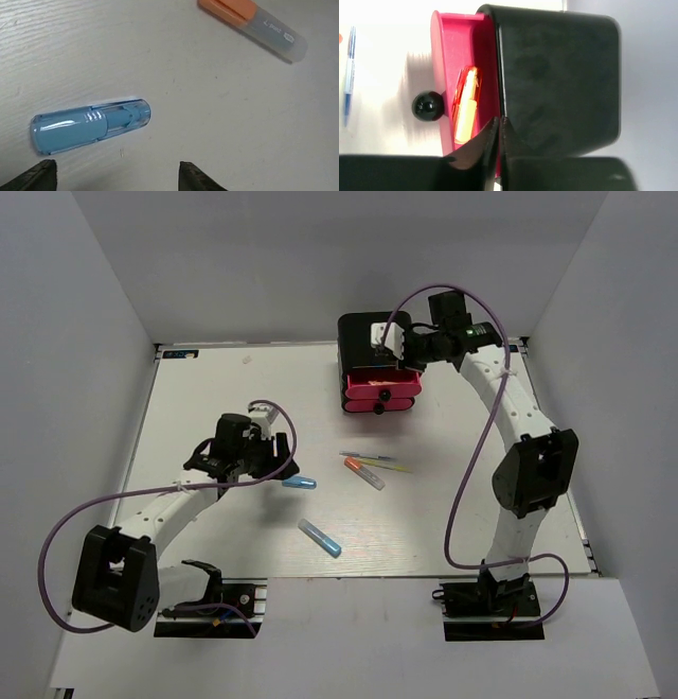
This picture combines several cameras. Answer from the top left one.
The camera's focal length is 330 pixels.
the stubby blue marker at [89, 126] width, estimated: 1.0 inches.
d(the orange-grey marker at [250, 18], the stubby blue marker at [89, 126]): 6.2 inches.
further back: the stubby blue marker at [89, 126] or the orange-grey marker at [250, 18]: The orange-grey marker.
